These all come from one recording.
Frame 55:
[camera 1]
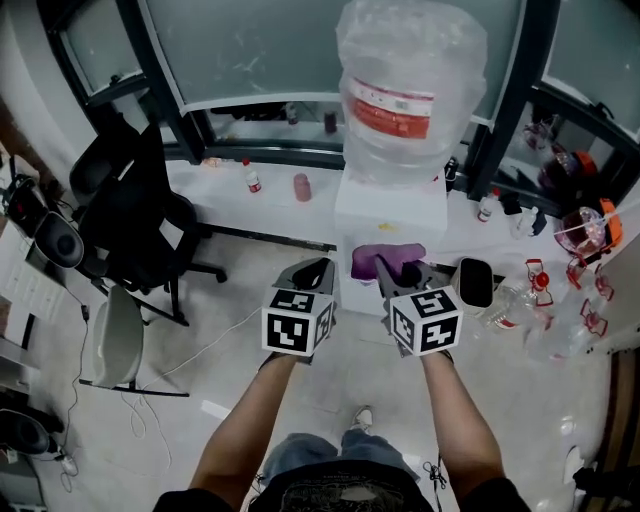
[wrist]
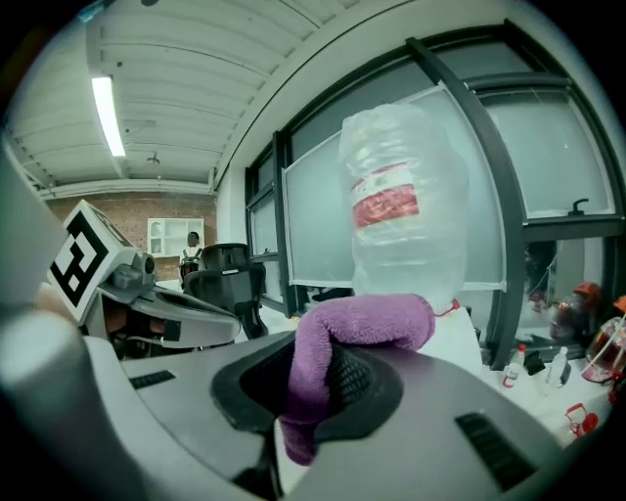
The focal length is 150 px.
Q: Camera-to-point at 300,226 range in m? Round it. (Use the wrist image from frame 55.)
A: 1.4
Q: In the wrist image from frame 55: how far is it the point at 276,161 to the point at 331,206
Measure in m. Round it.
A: 0.9
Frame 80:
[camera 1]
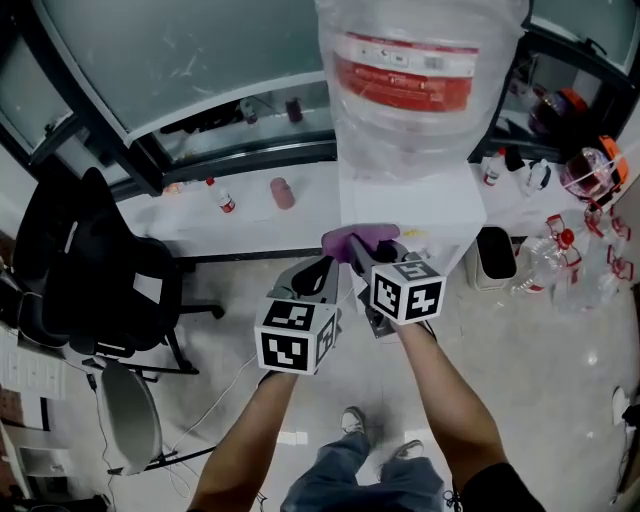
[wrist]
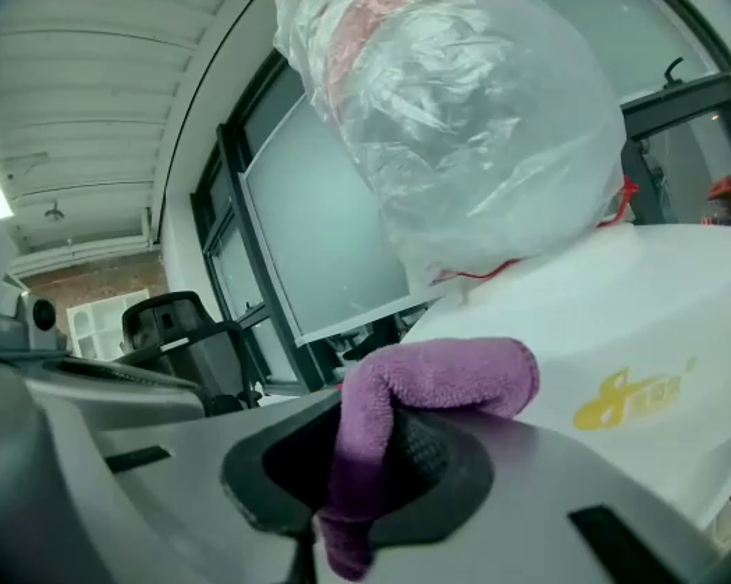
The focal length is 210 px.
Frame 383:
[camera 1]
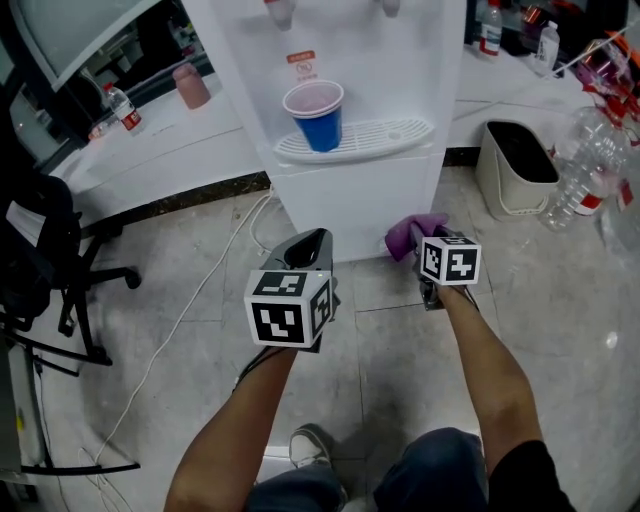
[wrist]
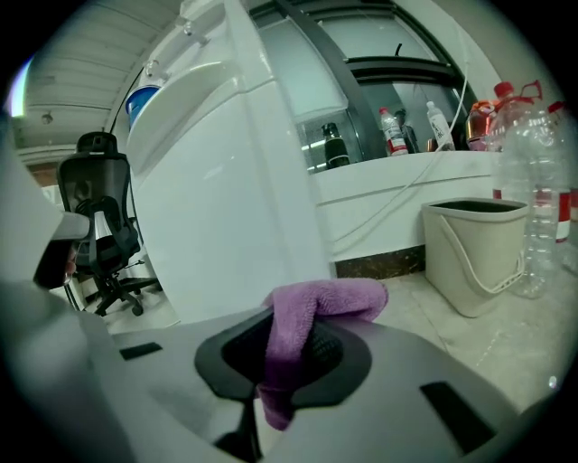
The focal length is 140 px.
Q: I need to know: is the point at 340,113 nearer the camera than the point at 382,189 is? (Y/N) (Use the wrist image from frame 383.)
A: N
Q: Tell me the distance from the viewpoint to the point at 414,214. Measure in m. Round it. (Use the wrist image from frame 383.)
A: 0.3
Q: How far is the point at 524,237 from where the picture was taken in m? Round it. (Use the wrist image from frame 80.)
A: 0.1
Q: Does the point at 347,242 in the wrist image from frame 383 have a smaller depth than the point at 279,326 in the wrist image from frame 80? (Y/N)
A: Y
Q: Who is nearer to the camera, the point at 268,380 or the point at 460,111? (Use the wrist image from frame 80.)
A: point at 460,111
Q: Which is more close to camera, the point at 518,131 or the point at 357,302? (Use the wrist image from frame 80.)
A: point at 518,131
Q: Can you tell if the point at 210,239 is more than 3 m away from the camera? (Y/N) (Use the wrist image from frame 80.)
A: N
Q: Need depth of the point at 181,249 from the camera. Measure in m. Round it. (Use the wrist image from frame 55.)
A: 2.1
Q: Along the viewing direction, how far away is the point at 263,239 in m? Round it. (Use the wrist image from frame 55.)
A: 1.9
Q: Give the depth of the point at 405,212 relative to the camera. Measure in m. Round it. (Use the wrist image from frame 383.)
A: 0.3
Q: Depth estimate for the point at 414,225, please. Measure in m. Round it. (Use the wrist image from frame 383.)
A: 0.3
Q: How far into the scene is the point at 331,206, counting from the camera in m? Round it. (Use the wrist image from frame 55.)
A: 1.1
